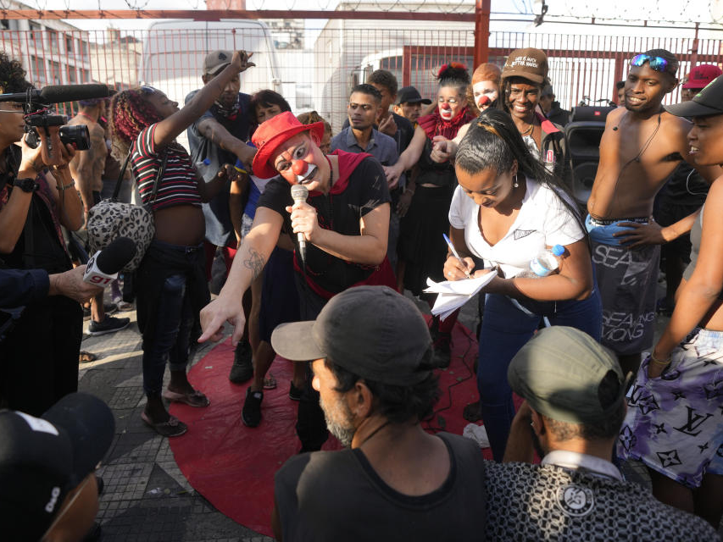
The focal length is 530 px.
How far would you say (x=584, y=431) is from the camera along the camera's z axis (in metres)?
1.33

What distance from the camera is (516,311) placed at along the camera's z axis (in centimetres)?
243

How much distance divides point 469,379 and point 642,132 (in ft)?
6.47

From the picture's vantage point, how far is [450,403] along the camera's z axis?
3505 millimetres

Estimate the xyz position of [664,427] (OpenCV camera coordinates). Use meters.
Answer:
(1.21, 0.62, 2.08)

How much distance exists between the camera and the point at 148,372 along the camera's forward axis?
3.13 m

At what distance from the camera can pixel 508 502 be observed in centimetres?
127

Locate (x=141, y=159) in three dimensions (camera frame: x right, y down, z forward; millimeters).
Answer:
(-1247, -631, 3002)

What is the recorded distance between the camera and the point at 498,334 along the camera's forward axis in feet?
8.09

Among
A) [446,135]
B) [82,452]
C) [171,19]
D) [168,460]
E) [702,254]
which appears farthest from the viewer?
[171,19]

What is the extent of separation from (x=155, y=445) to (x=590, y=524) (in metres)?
2.64

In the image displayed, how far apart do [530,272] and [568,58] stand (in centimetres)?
686

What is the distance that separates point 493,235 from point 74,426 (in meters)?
1.86

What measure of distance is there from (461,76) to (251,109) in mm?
1858

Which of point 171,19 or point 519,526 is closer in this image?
point 519,526

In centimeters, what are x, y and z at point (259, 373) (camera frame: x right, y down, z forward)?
(-64, 64, 331)

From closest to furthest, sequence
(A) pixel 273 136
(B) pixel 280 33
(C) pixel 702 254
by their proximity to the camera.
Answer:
(C) pixel 702 254 → (A) pixel 273 136 → (B) pixel 280 33

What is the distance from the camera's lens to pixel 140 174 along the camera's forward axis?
119 inches

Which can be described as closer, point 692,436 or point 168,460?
point 692,436

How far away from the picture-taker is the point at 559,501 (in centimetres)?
124

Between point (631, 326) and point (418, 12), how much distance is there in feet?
17.8

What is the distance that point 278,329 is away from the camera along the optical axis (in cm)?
165

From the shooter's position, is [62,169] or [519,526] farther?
[62,169]
